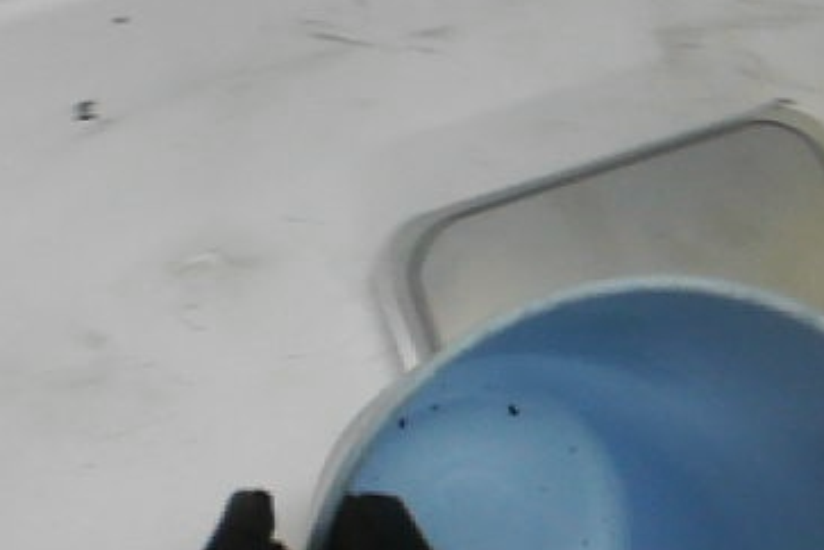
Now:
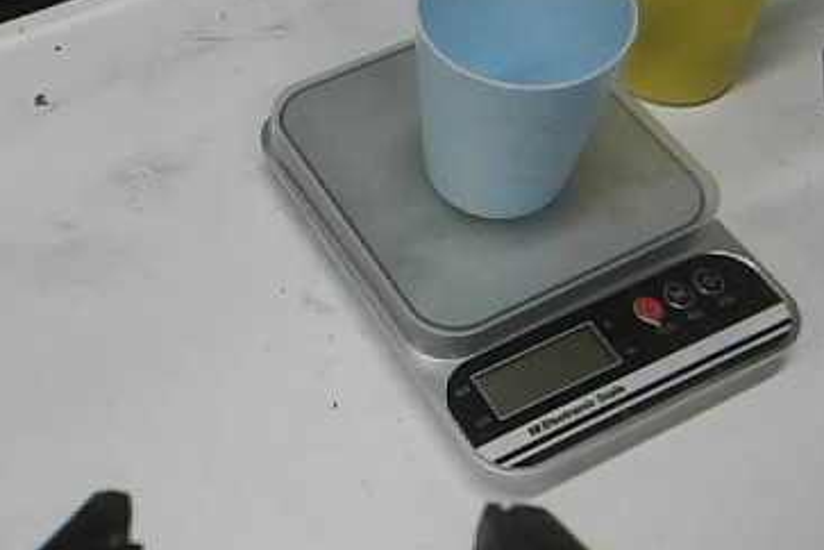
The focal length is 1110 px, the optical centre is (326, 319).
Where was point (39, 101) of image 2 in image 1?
[83, 111]
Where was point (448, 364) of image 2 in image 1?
out of view
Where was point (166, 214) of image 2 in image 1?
[235, 342]
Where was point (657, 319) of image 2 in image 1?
out of view
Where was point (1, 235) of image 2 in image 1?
[7, 336]
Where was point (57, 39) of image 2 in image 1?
[120, 3]
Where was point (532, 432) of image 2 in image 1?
out of view
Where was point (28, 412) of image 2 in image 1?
out of view
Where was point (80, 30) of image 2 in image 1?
out of view
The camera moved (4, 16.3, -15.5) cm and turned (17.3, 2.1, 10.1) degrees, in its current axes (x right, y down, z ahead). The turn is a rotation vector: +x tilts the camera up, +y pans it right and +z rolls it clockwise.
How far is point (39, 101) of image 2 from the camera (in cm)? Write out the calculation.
Same point in image 1: (83, 111)
Lens distortion: small
Without the rotation = (83, 111) rotated by (-17.3, -2.1, -10.1) degrees = (38, 497)
Disparity in y = 497 - 101 = 396 px
Pixels from centre = 497 - 319 = 178 px
Depth = (focal length × move down - pixels from centre × move ahead) / disparity = (1110 × 16.3 - 178 × (-15.5)) / 396 = (18093 - (-2759)) / 396 = 20852 / 396 = 52.7 cm
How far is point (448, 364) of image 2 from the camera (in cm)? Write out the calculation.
Same point in image 1: out of view, so can't triangulate
Estimated depth ≈ 41.8 cm
